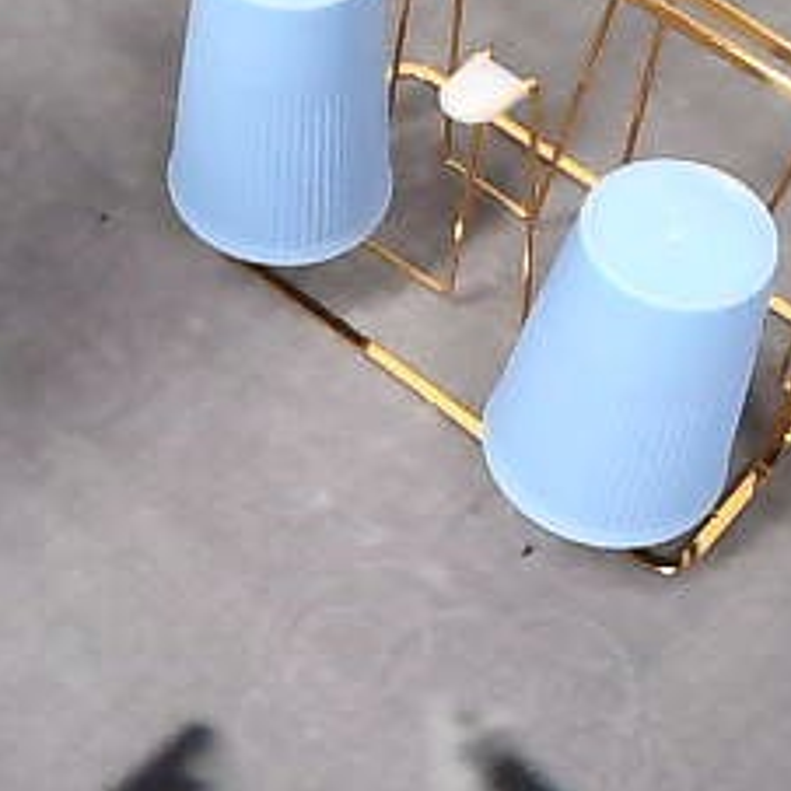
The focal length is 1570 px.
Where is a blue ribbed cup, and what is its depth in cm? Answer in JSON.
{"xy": [281, 89], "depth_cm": 49.8}
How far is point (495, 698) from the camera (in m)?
0.522
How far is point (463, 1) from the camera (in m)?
0.621
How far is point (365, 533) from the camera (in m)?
0.551
